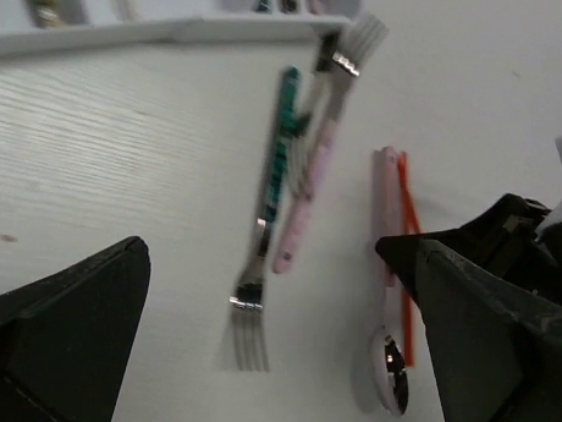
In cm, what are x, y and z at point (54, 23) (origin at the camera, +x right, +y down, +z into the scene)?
(-12.2, -10.1, 25.7)

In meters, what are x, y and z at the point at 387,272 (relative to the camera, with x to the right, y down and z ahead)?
(0.092, 0.052, 0.411)

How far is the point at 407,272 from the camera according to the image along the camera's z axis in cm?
35.9

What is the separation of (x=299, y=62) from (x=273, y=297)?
17.5 cm

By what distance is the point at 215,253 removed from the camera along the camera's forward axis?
0.319m

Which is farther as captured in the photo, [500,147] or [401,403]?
[500,147]

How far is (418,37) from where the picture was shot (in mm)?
440

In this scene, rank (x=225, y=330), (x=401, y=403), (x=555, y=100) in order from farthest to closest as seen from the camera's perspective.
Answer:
(x=555, y=100), (x=401, y=403), (x=225, y=330)

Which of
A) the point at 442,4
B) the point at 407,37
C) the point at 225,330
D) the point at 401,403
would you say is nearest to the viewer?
the point at 225,330

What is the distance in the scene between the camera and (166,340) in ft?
0.985

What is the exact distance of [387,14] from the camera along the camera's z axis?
16.41 inches

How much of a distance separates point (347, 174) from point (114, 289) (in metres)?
0.283

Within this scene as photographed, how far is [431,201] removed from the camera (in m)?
0.446

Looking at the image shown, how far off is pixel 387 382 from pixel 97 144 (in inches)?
10.46

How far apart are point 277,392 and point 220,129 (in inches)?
7.45

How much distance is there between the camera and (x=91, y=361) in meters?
0.112

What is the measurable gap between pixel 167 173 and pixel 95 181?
0.143ft

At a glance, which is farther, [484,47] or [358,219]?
[484,47]

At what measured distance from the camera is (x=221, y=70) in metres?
0.323

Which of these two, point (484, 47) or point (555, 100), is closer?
point (484, 47)

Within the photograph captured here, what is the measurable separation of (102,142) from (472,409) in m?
0.244

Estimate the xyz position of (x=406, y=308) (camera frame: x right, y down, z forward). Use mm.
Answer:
(110, 86, 420)

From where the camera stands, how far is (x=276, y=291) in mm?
346
